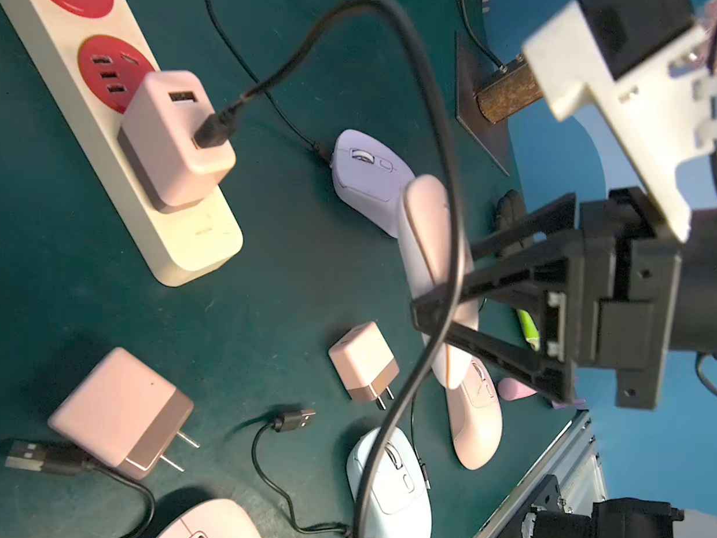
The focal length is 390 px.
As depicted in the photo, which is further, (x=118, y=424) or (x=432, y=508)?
(x=432, y=508)

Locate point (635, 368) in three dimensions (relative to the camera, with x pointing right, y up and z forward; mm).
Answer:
(105, -36, 145)

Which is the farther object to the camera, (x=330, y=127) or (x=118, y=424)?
(x=330, y=127)

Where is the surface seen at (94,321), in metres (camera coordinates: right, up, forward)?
(-0.129, -0.024, 0.187)

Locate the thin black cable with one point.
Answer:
(452, 223)

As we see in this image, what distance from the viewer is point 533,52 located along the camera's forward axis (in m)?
0.15

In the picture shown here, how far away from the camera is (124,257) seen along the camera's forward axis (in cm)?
20.5

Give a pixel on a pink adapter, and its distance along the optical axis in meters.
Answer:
(175, 139), 0.164 meters

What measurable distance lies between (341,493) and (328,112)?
28.5 cm

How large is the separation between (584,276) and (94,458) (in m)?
0.22

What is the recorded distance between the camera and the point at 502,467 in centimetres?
41.5

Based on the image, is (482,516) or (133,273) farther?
(482,516)

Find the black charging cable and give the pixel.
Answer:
(214, 129)

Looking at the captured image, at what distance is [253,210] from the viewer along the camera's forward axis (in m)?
0.27

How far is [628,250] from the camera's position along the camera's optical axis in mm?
149

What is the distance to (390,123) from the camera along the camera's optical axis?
0.41 meters

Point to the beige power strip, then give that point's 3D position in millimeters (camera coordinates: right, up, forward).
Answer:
(191,240), at (-86, 12, 204)

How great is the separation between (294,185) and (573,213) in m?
0.19

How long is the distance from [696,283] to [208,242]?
219 mm

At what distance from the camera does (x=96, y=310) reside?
0.19 metres

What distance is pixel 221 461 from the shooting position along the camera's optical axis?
0.686 ft
